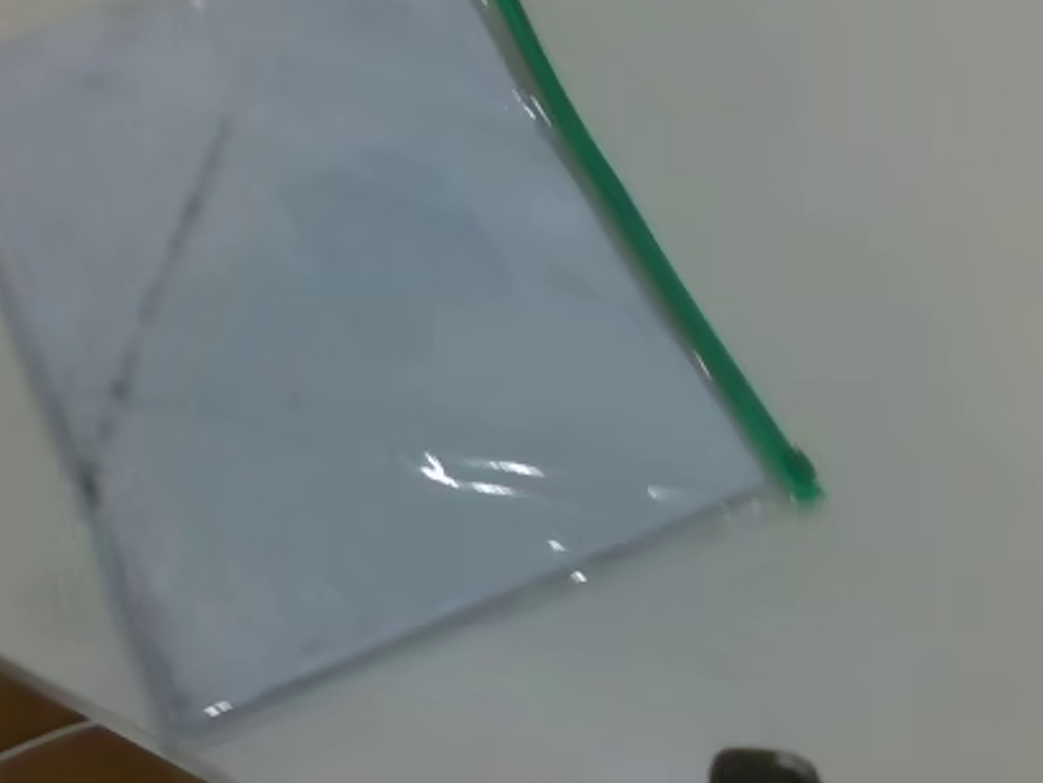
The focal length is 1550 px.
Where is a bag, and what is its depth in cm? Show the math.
Location: (340, 297)
Endpoints: (46, 415), (616, 178)
Span in pixels = sqrt((616 - 46)^2 + (415 - 178)^2) = 617 px
Real span ≈ 23.4 cm
Distance from the camera = focal length * real span / span in pixels = 1550 * 23.4 / 617 = 58.8 cm
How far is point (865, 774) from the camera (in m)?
0.490
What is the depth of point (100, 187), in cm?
60.2
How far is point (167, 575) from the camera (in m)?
0.519
